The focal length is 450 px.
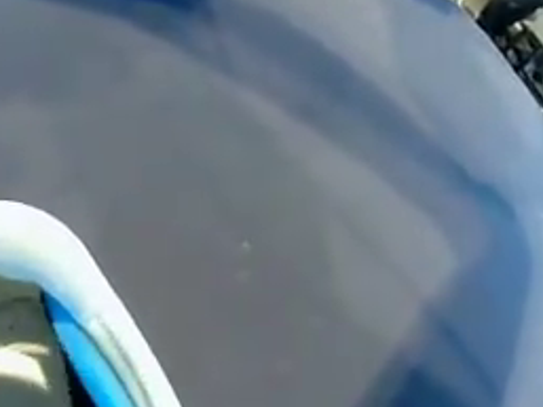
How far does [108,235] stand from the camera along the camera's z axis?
0.681ft

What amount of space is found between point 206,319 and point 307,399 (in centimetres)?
6.7

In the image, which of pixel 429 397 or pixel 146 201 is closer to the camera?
pixel 146 201

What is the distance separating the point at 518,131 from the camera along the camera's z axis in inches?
20.42

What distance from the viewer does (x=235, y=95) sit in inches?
11.68

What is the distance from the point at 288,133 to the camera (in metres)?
0.30

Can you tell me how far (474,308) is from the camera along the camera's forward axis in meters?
0.31

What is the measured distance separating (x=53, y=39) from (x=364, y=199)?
0.760 ft

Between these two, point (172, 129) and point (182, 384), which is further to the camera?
point (172, 129)

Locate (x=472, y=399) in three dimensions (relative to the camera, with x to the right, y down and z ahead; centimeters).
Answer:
(14.6, 12.3, 26.7)

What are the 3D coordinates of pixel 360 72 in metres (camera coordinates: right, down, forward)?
(0.083, -0.118, 0.385)

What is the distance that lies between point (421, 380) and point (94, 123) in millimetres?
247

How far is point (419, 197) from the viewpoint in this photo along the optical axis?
0.33 metres

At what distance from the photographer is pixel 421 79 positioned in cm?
43.9

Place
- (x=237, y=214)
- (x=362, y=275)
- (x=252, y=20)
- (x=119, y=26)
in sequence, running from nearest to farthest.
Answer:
(x=237, y=214) < (x=362, y=275) < (x=119, y=26) < (x=252, y=20)

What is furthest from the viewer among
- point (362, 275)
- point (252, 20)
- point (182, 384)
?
point (252, 20)

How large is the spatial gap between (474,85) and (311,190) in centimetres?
36.0

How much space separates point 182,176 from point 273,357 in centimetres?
10.9

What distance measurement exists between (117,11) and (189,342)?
24.3cm

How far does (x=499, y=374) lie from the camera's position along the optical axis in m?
0.29

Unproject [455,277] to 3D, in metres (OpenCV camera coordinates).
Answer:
(0.139, 0.047, 0.311)

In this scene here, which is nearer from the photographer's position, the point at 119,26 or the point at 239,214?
the point at 239,214

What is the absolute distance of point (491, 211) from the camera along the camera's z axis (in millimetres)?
381
